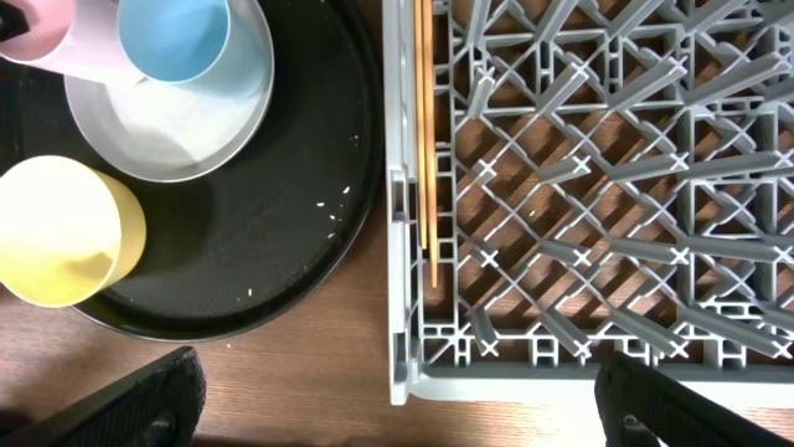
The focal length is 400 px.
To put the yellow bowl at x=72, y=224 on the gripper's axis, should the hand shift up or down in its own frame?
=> To aim directly at the yellow bowl at x=72, y=224, the end effector must shift, in its own frame, down.
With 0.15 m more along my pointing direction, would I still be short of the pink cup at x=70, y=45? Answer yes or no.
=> yes
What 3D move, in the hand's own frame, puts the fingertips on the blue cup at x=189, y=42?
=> Shift 0.147 m to the left, 0.069 m up and 0.239 m forward.
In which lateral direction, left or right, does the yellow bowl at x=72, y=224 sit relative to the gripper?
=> Left, that's it.
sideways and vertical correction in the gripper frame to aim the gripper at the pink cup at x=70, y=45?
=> The in-plane displacement from the gripper axis to the pink cup at x=70, y=45 amounts to 0.221 m to the left and 0.068 m up.
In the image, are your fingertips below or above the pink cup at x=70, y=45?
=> The fingertips appear below the pink cup at x=70, y=45 in the image.
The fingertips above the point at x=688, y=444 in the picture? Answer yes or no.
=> Yes.
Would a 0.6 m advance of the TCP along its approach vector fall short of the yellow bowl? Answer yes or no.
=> no
